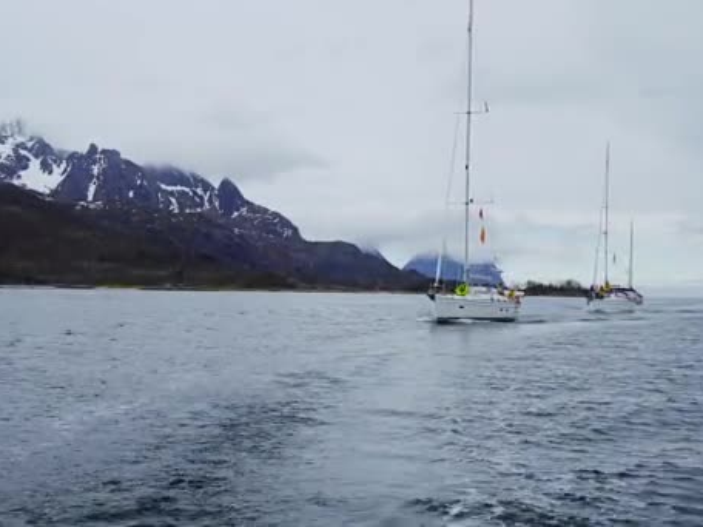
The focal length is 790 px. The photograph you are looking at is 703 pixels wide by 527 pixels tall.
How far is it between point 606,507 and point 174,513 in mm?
9061

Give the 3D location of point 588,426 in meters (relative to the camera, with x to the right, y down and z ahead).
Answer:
(7.88, 5.42, 26.45)

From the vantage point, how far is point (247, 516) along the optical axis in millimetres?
15757

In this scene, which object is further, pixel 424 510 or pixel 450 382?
pixel 450 382

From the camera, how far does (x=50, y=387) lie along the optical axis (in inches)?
1329

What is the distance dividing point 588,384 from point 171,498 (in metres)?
25.7

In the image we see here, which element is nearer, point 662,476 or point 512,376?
point 662,476

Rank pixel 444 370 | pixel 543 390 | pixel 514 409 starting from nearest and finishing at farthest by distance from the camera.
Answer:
pixel 514 409
pixel 543 390
pixel 444 370

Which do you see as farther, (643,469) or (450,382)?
(450,382)

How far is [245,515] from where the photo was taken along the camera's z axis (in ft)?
52.0

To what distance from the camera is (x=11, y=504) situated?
53.3 ft

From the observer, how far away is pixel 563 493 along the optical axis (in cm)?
1798

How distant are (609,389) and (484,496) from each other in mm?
20722

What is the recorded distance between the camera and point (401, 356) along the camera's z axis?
50540 mm

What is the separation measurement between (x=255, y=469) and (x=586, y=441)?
34.0 ft

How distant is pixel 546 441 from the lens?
23.9 metres

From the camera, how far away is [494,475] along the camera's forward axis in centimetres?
1960

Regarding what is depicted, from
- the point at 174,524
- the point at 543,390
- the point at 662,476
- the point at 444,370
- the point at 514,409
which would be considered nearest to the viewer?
the point at 174,524

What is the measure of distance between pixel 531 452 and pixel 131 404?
49.7 feet

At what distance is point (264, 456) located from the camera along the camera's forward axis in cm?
2124

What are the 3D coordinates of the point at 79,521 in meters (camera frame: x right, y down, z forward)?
(-5.22, 4.95, 15.11)

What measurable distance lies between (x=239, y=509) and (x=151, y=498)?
6.78ft

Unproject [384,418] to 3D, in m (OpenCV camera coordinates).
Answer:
(1.16, 5.43, 27.73)
